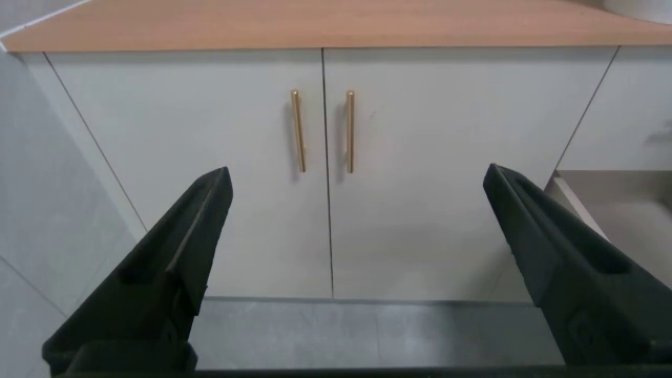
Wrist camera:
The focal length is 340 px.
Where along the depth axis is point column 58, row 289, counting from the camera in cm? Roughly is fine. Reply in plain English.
Roughly 55 cm from the viewpoint.

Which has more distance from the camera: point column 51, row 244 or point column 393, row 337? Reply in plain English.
I think point column 393, row 337.

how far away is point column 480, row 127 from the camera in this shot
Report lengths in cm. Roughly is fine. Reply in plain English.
It's roughly 54 cm from the lens.

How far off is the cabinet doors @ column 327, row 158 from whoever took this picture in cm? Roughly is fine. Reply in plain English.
Looks like 59 cm.

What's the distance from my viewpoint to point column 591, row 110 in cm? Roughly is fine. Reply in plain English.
52 cm from the camera.

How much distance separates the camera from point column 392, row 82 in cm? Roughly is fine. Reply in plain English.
Roughly 50 cm from the viewpoint.

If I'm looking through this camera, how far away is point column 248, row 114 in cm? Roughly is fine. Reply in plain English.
Roughly 54 cm.

